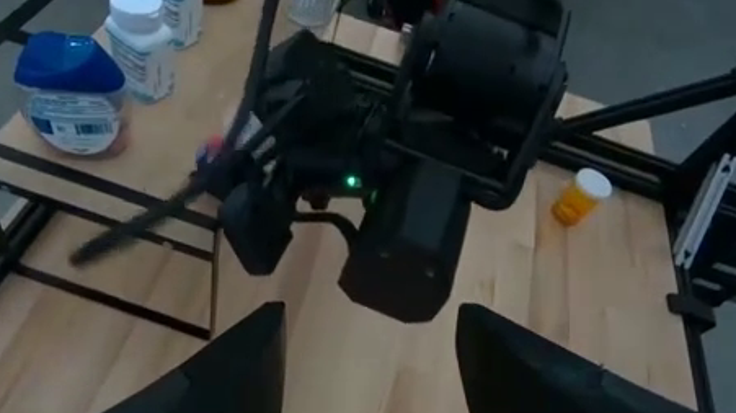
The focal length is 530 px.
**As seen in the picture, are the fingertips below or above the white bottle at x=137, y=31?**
below

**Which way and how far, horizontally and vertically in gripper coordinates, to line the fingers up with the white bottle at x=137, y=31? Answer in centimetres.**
left by 16.3 cm and up by 6.8 cm

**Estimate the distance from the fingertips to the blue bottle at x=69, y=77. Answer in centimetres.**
32.9 cm

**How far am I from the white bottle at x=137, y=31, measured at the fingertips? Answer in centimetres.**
38.7 cm

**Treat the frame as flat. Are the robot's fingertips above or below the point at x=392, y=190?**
below

